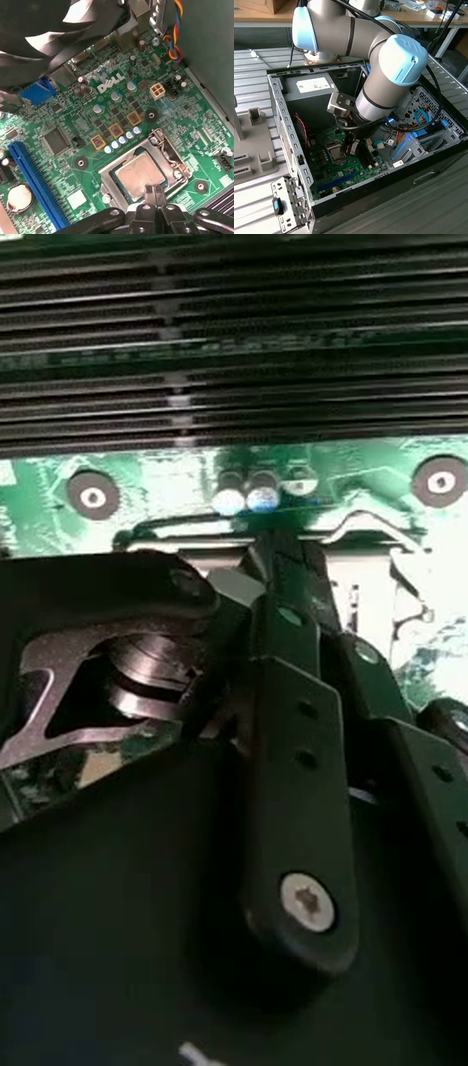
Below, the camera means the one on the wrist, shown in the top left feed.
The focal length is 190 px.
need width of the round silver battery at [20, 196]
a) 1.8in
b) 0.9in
b

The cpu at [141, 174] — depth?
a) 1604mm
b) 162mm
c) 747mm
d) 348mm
b

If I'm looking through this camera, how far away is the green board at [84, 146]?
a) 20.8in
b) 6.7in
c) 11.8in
b

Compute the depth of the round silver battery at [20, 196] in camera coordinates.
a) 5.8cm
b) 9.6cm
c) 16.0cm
c

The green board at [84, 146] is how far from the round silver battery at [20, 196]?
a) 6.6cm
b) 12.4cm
a

